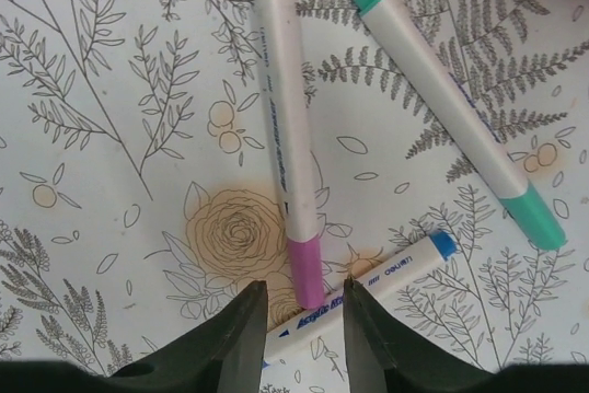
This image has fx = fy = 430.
Which direction of camera yaw, right or left, would bring the teal-capped felt-tip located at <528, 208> closer to the middle of the image?
(A) right
(B) left
A
Which way, left or right, would I slide the gripper in a photo edit to move it away from the teal-capped felt-tip?
(A) right
(B) left
B
To back away from the blue cap located at <440, 238>, should the gripper move toward the left or right side of the image?
(A) right
(B) left
B
